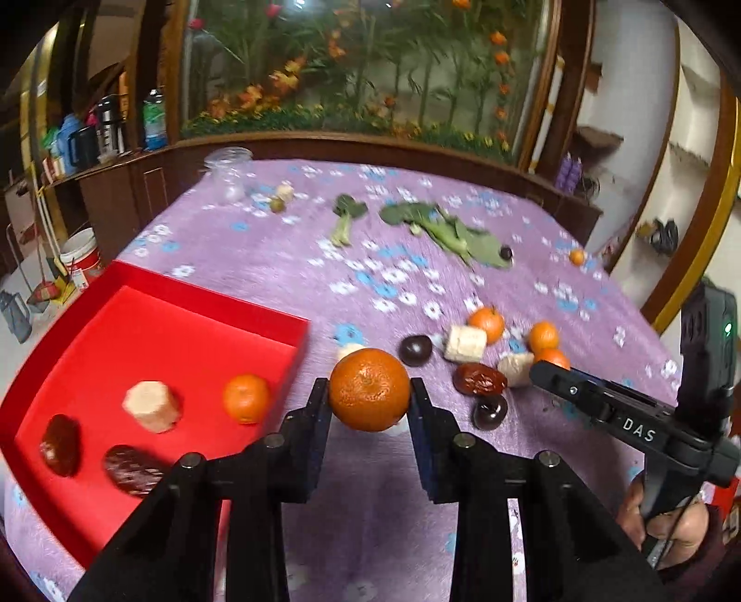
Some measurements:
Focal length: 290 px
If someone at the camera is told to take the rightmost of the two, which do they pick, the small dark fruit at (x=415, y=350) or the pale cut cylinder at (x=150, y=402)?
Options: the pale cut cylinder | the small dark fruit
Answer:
the small dark fruit
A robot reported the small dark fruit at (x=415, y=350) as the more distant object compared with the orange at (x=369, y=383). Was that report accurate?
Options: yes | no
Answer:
yes
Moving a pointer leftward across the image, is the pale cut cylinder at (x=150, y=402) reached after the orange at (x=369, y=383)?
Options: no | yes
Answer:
yes
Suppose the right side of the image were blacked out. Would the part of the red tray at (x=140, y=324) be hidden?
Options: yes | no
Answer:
no
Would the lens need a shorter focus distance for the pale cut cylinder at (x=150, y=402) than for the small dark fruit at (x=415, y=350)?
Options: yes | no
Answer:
yes
